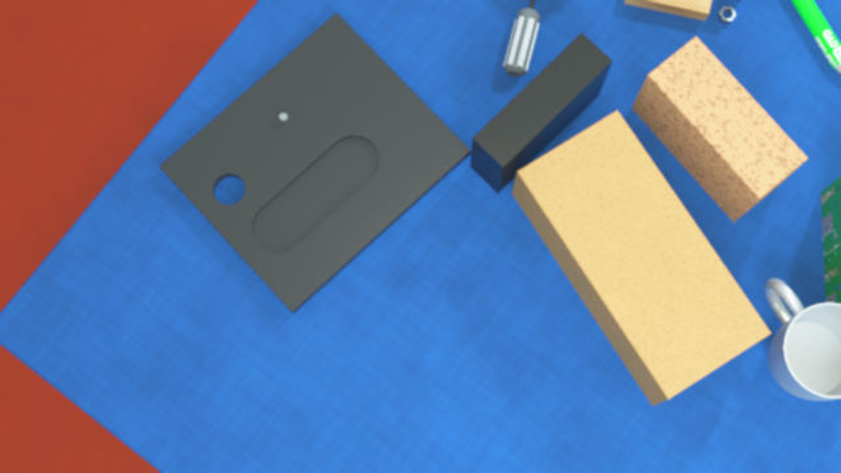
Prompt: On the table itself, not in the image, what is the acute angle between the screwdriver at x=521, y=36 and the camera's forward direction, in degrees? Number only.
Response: 19

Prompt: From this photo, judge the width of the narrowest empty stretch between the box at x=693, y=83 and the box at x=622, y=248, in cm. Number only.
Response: 3

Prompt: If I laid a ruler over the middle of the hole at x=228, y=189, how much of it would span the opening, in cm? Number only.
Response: 3

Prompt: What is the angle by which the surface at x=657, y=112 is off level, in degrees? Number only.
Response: 90

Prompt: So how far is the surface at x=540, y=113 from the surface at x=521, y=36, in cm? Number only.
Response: 11

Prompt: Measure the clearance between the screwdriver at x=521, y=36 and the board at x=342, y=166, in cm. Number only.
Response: 7

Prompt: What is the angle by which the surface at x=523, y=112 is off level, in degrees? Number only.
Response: 0

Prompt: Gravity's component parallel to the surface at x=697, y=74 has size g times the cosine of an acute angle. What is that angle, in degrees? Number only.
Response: 90

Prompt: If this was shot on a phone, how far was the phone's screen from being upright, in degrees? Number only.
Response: 78

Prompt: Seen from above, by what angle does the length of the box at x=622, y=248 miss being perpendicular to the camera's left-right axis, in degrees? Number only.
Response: 27

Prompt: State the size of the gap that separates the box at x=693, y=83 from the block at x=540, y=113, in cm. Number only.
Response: 3

